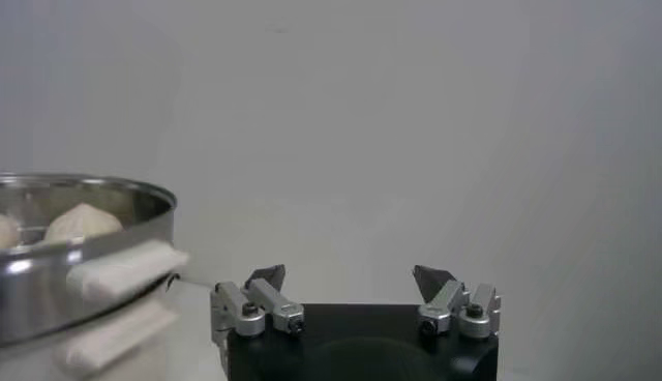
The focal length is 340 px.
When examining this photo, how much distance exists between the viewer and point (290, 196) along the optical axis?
1.856 feet

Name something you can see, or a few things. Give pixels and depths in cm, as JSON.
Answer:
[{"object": "baozi", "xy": [86, 221], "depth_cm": 39.9}, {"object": "steamer", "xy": [62, 281], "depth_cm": 24.9}]

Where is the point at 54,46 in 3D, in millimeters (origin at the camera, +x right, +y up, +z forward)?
(-565, 293, 677)

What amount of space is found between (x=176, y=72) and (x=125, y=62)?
11.9cm

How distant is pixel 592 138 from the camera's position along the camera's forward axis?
42.4 cm

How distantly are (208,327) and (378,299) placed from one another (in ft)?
0.870

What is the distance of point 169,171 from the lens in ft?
2.105

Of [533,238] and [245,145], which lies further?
[245,145]

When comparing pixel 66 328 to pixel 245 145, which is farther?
pixel 245 145

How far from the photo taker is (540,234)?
18.12 inches

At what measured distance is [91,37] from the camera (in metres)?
0.645

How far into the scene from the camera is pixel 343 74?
0.506 meters

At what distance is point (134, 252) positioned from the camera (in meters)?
0.289

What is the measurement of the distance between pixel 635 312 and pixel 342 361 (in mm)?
513

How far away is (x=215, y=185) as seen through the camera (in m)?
0.611

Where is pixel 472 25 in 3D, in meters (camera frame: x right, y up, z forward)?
(0.182, 0.220, 0.446)

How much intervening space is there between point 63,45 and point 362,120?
24.85 inches

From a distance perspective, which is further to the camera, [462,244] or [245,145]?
[245,145]
